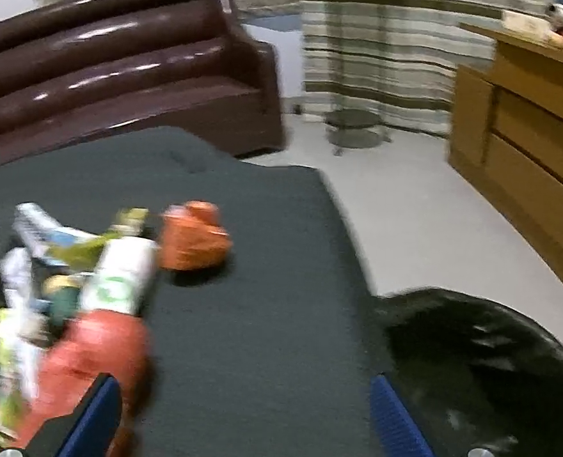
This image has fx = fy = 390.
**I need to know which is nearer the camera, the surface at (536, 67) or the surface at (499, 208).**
The surface at (536, 67).

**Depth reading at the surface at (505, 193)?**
Approximately 125 cm.

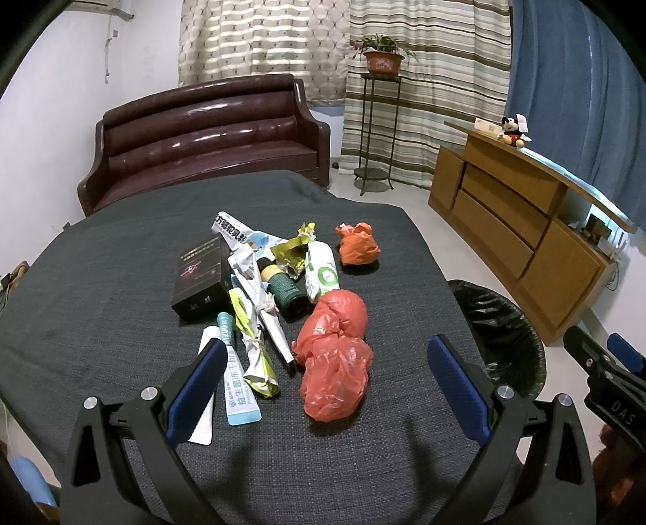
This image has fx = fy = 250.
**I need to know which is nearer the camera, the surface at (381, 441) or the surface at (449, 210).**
The surface at (381, 441).

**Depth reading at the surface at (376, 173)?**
Approximately 178 cm.

